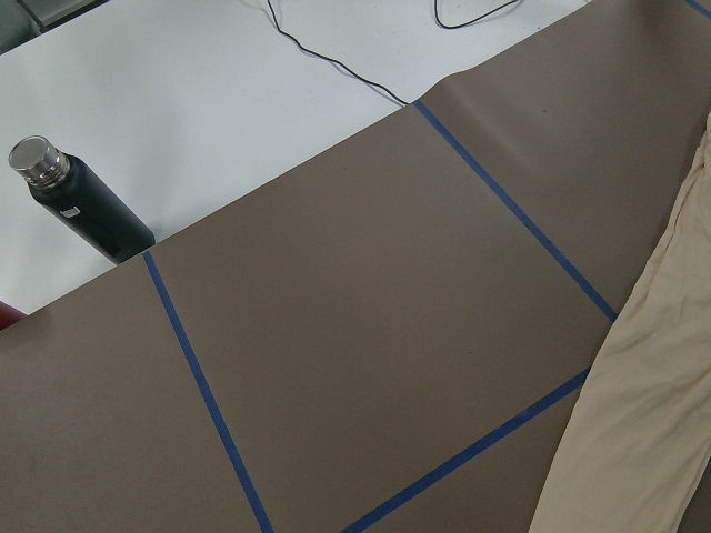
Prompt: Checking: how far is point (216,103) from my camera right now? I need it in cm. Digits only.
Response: 88.0

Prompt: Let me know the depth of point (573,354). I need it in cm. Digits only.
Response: 51.8

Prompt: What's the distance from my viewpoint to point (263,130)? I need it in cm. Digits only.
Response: 84.0

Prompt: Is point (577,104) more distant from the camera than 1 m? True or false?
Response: False

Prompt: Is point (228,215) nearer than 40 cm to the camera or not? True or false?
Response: False

